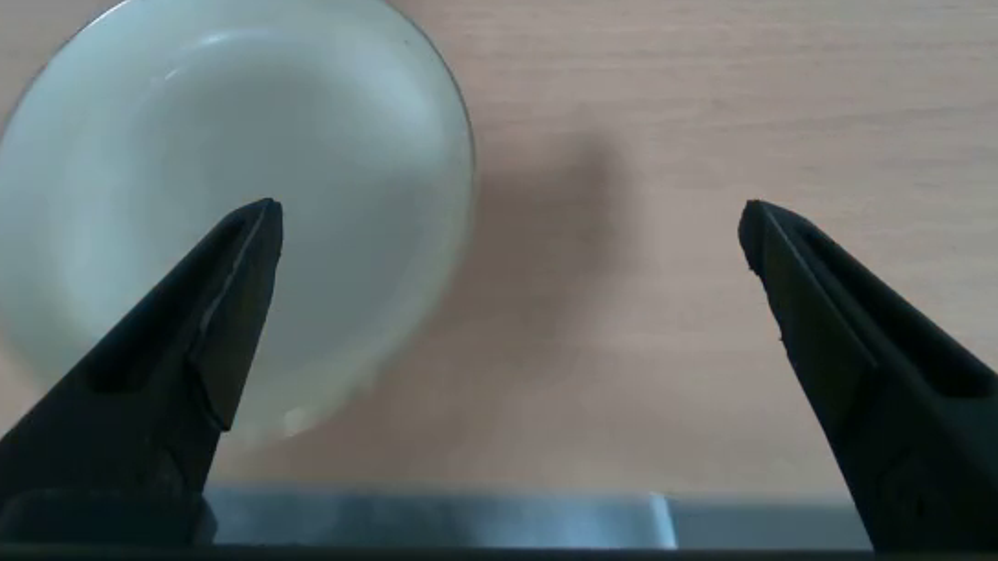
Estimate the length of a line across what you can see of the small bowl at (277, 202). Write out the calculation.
Actual size ~ 13.9 cm
Opposite edges: (5, 130), (462, 251)
Size in the image = sqrt((462 - 5)**2 + (251 - 130)**2) = 473 px
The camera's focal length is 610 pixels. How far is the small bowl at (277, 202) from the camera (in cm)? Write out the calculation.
Distance = focal length * actual size / size in the image = 610 * 13.9 / 473 = 17.9 cm
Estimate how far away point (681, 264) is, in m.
0.174
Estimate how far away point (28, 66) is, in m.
0.202
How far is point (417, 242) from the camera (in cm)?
17.8
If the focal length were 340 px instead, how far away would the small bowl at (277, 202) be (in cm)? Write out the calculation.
Distance = focal length * actual size / size in the image = 340 * 13.9 / 473 = 10.0 cm
